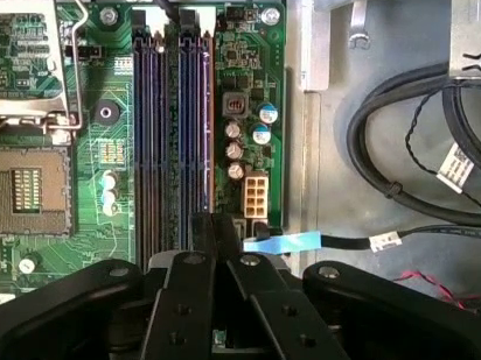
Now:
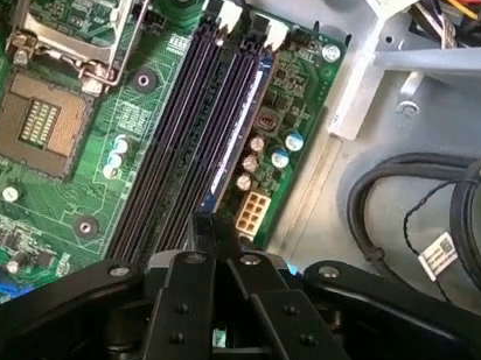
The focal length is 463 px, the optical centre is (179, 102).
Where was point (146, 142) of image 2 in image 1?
[131, 169]
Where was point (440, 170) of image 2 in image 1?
[423, 85]
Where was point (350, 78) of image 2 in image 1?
[302, 31]
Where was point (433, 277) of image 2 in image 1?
[459, 190]
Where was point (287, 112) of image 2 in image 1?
[252, 88]
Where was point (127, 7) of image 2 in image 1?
[58, 52]
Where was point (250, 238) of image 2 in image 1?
[263, 221]
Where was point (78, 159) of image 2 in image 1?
[76, 208]
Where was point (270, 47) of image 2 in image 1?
[207, 34]
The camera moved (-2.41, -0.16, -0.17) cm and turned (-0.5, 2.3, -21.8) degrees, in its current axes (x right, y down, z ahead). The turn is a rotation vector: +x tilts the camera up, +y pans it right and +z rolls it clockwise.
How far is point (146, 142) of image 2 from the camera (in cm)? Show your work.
Match in image 1: (131, 169)
Lens distortion: small
Corrected for the turn = (131, 169) rotated by (0.5, -2.3, 21.8) degrees = (92, 139)
Shift in x = 92 − 146 = -54 px
Pixels from centre = 92 − 179 = -87 px
Depth = (focal length × move right − pixels from centre × move ahead) ÷ shift = (463 × (-2.41) − (-87) × (-0.17)) ÷ (-54) = (-1115.83 − 14.79) ÷ (-54) = -1130.62 ÷ (-54) = 20.9 cm
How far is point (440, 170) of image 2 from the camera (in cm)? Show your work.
Match in image 1: (423, 85)
Lens distortion: small
Corrected for the turn = (423, 85) rotated by (0.5, -2.3, 21.8) degrees = (390, 168)
Shift in x = 390 − 440 = -50 px
Pixels from centre = 390 − 179 = 211 px
Depth = (focal length × move right − pixels from centre × move ahead) ÷ shift = (463 × (-2.41) − 211 × (-0.17)) ÷ (-50) = (-1115.83 − (-35.87)) ÷ (-50) = -1079.96 ÷ (-50) = 21.6 cm
